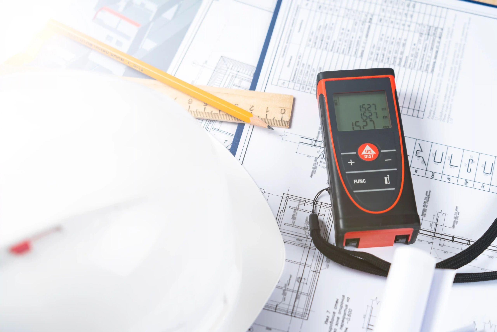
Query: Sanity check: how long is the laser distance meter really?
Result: 10.6 cm
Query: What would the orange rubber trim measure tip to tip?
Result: 8.9 cm
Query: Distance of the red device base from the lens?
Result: 27.8 cm
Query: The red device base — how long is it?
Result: 4.0 cm
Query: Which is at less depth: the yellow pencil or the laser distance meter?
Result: the laser distance meter
